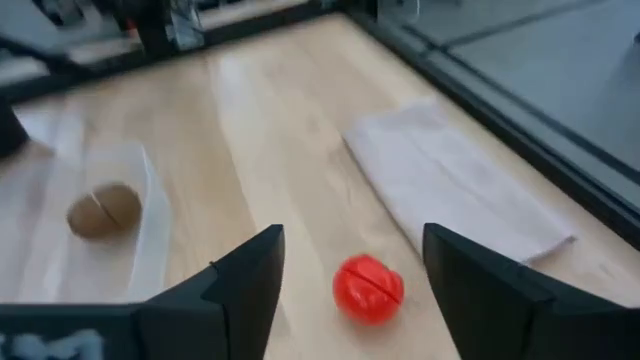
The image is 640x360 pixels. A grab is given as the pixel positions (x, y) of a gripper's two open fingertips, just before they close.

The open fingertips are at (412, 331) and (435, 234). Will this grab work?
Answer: No

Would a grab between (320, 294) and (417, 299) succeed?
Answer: Yes

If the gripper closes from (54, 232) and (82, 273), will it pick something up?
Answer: No

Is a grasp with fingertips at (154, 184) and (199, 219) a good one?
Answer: No

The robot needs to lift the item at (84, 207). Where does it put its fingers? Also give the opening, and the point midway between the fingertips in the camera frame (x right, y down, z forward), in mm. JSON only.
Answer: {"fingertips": [[74, 241], [150, 201]], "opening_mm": 79, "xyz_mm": [-217, 42, 332]}

